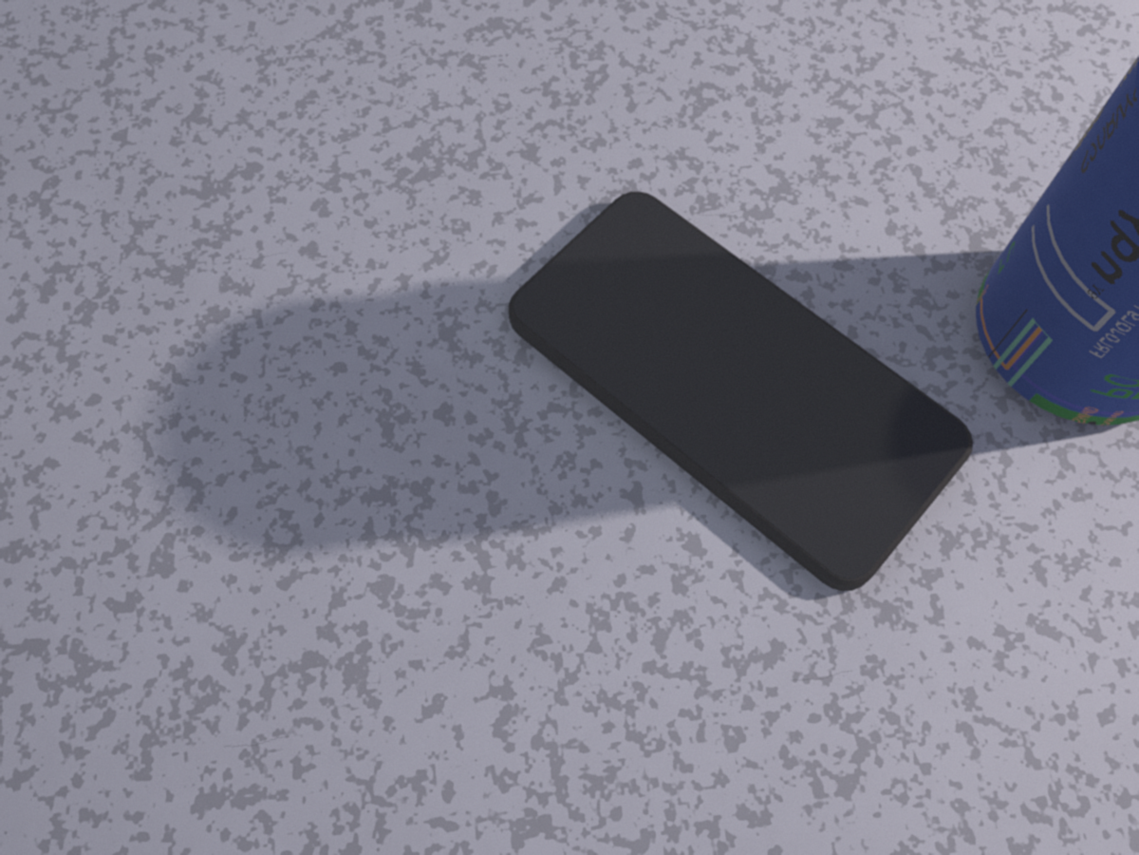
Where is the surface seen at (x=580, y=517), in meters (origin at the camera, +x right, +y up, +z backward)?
(0.003, -0.028, -0.323)

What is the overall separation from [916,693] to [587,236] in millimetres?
180

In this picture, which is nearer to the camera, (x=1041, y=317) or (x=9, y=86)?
(x=1041, y=317)

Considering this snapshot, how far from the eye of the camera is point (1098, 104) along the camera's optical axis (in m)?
0.39

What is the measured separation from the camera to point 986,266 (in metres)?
0.36

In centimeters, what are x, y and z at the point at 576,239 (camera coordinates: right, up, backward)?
(0.2, 6.4, -35.4)

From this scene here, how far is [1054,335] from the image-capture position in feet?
1.00

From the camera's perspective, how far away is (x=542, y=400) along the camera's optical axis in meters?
0.34

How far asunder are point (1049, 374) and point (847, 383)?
60 millimetres

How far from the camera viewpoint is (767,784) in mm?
291

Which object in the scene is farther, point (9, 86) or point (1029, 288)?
point (9, 86)

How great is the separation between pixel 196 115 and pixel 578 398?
7.27 inches

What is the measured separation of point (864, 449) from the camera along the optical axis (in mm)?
323

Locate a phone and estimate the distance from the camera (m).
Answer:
[742,388], 0.332 m

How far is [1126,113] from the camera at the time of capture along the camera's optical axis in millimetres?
252

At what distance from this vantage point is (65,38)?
40.1cm

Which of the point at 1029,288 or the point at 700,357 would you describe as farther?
the point at 700,357

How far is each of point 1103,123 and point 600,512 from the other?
17.5cm
